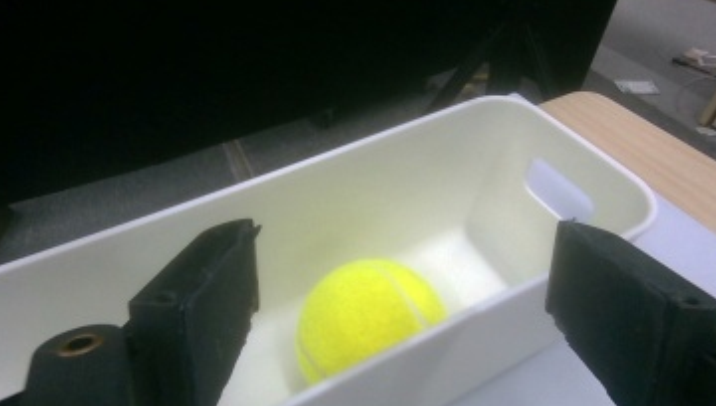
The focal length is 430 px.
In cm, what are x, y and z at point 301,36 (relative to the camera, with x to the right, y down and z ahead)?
(-13.7, -40.3, 106.3)

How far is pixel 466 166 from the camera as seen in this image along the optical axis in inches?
9.24

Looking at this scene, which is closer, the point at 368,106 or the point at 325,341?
the point at 325,341

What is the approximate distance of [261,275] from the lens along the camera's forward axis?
207 mm

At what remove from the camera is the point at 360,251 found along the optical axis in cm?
23.3

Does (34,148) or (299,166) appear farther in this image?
(34,148)

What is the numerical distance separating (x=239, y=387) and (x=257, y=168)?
1204 millimetres

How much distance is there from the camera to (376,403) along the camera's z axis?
147 mm

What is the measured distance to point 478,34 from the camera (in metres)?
1.283

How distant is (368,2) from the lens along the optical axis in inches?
42.05

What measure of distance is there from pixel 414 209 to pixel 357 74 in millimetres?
1057

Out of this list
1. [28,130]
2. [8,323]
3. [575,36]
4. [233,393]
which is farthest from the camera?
[575,36]

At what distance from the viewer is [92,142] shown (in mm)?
1052

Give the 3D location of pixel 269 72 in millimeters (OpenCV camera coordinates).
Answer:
(-223, -328, 1104)

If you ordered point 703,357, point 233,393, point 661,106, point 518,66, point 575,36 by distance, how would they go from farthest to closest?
point 661,106, point 518,66, point 575,36, point 233,393, point 703,357

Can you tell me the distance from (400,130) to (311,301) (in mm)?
88

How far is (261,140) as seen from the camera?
1.473 m

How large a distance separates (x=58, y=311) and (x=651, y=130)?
0.449 meters

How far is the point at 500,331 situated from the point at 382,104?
148.7 cm

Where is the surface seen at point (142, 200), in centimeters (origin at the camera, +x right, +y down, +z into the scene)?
(-64.9, -0.8, 130.9)

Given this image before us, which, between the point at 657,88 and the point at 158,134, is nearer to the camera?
the point at 158,134

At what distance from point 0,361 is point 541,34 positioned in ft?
4.526

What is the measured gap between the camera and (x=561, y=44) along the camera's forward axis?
48.39 inches
